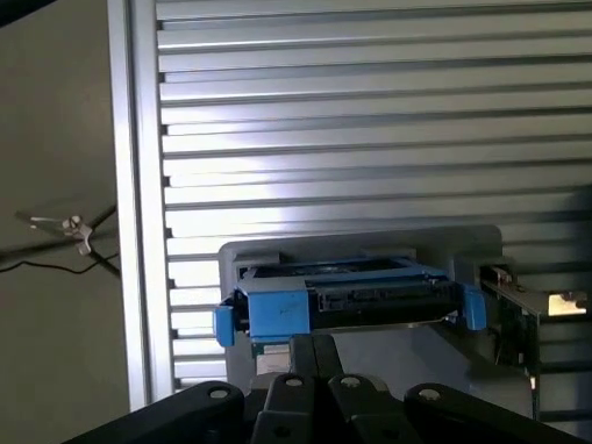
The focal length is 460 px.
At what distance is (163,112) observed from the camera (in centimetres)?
35.2

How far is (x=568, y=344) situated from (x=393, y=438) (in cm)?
35.0

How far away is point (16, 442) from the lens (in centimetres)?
125.7

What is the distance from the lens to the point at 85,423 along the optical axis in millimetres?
1247

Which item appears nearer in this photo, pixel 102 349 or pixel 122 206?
pixel 122 206

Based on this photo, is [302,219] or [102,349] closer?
[302,219]

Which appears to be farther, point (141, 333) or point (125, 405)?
point (125, 405)

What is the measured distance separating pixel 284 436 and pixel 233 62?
0.32 meters

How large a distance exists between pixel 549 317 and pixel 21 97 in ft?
4.54

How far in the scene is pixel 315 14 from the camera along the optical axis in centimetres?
35.2

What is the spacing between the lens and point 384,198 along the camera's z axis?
1.175ft

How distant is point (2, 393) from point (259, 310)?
1.41m

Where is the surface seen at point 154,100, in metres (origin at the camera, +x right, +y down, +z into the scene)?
(-0.110, -0.095, 0.351)

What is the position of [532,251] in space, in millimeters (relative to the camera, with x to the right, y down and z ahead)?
(184, 23, 364)

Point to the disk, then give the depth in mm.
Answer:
(370, 300), 203 mm

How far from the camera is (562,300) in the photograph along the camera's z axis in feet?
0.77

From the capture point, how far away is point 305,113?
35.4 centimetres

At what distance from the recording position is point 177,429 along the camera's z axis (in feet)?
0.30
